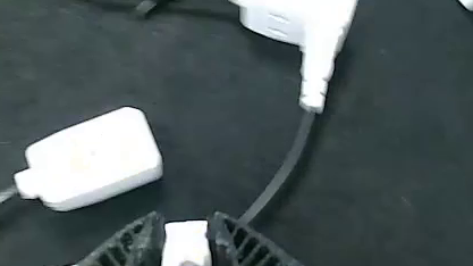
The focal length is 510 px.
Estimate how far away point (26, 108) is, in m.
0.24
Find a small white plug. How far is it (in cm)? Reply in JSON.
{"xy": [104, 157], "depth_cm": 21.5}
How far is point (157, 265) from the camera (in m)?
0.12
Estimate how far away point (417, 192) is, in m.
0.23
